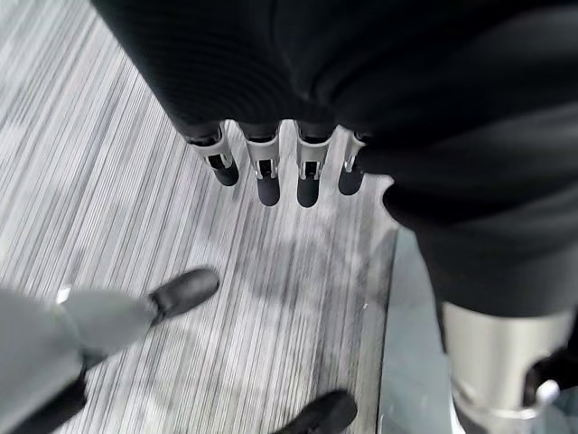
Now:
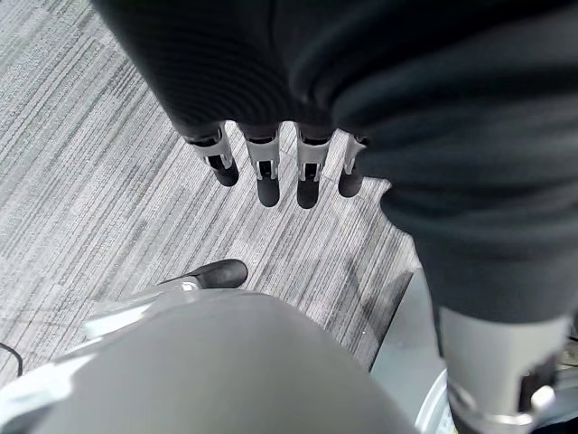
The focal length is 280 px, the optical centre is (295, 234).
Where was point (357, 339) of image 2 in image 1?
[360, 315]
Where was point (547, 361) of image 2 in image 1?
on the gripper
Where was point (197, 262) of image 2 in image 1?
[156, 279]
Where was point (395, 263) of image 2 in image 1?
[376, 223]
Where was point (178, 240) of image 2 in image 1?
[128, 260]
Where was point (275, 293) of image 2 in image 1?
[254, 289]
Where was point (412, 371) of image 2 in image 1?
[424, 329]
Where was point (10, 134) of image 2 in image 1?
out of view
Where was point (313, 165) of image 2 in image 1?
on the gripper
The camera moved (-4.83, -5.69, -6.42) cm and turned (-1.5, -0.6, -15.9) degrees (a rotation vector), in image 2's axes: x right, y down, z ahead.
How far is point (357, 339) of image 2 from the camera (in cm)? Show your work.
Same point in image 1: (360, 315)
Lens distortion: small
With the camera's turn undone = (360, 315) rotated by (1.5, 0.6, 15.9) degrees = (339, 322)
Parallax in x = 339 − 357 = -18 px
Pixels from centre = 339 − 295 = 44 px
Depth = (focal length × move right − pixels from centre × move ahead) ÷ parallax = (280 × (-4.83) − 44 × (-6.42)) ÷ (-18) = (-1352.4 − (-282.48)) ÷ (-18) = -1069.92 ÷ (-18) = 59.4 cm
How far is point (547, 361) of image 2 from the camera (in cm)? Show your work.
Same point in image 1: it moves with the camera, so can't triangulate
Estimated depth ≈ 6.9 cm
